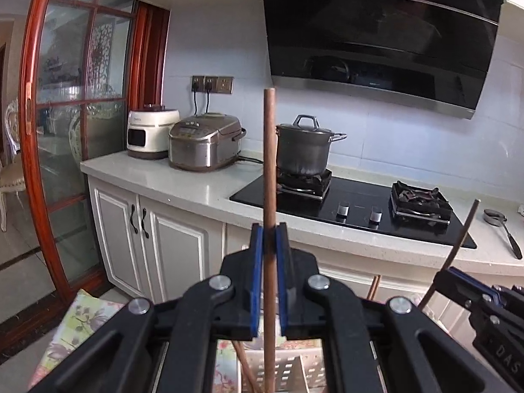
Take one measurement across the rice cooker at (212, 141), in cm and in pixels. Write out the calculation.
True size ≈ 32.2 cm
Edge pixels: (168, 141), (241, 141)
Size in the image = 241 - 168 = 73 px
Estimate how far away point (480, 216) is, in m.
0.801
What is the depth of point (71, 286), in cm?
106.0
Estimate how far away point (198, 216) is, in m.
0.812
